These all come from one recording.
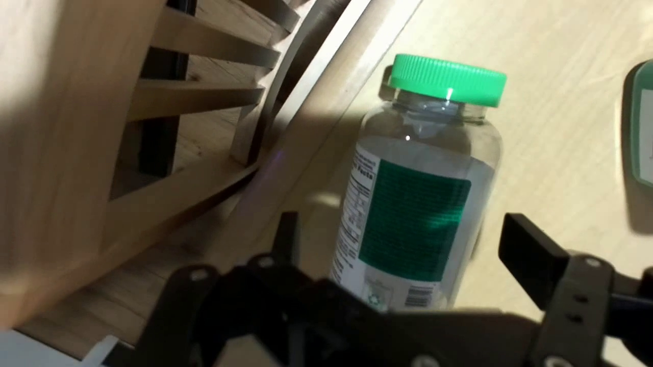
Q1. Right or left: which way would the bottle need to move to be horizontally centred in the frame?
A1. left

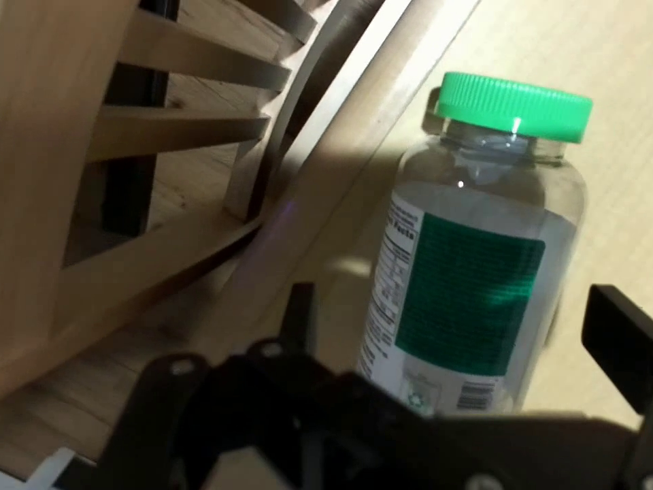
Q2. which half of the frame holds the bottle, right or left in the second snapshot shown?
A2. right

